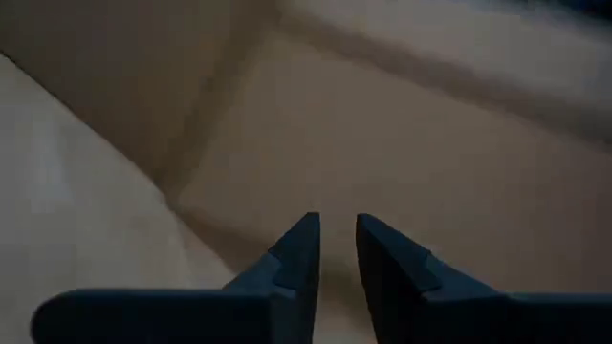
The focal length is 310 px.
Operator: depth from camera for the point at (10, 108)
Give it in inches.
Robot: Around 19.0 inches
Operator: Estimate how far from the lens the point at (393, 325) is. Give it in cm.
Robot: Around 7.1 centimetres
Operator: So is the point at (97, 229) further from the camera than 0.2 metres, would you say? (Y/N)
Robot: Y
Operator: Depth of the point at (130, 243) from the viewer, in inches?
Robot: Around 16.1 inches
